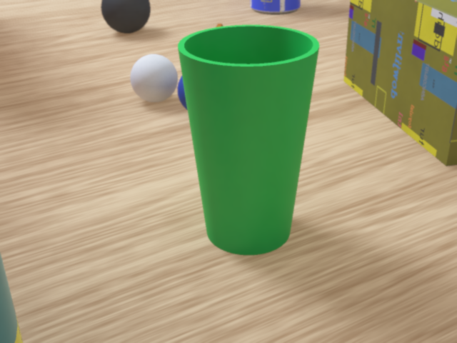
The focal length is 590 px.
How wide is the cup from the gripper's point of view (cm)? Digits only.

5.6

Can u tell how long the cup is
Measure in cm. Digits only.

11.8

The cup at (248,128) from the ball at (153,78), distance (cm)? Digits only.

22.5

